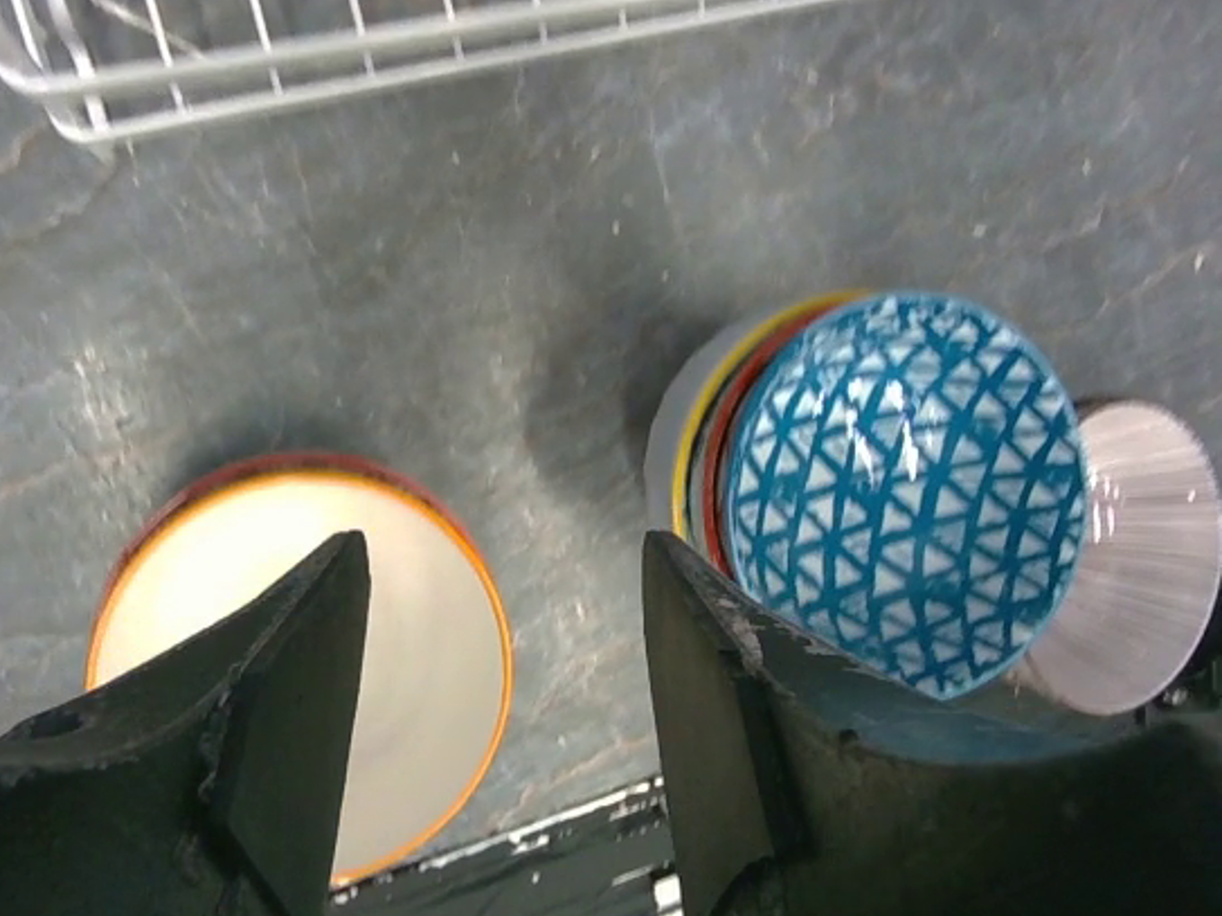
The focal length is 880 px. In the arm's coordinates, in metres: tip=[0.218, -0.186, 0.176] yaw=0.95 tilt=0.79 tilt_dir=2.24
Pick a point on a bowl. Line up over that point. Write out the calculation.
Bowl: pixel (903, 521)
Where the gripper would land: (382, 432)
Offset right in the picture ≈ 0.158 m
Offset up in the picture ≈ -0.027 m
Picture right, in the arm's axes = (cos(yaw), sin(yaw)) = (cos(0.95), sin(0.95)) = (0.582, 0.813)
Picture up, in the arm's axes = (-sin(yaw), cos(yaw)) = (-0.813, 0.582)
Move = offset right × picture right + offset up × picture up = 0.158 × (0.582, 0.813) + (-0.027) × (-0.813, 0.582) = (0.114, 0.113) m
Goal = tip + move = (0.218, -0.186) + (0.114, 0.113) = (0.332, -0.073) m
Length of the move = √(0.114² + 0.113²) = 0.161 m
Lined up to begin with (within 0.02 m)? 0.161 ≥ 0.02, so no
